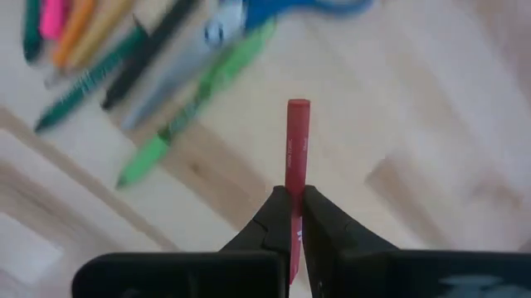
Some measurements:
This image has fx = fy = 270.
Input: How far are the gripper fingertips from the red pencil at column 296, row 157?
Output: approx. 0.019 m
